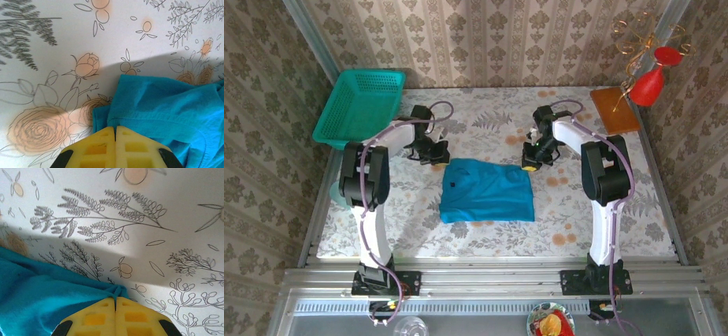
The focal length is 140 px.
Q: The shirt at pixel 164,105 sideways from the fingers: how far?
A: right: 0.041 metres
Q: Give the along-axis distance from the fingertip plane to the shirt at pixel 164,105.
A: around 0.026 metres
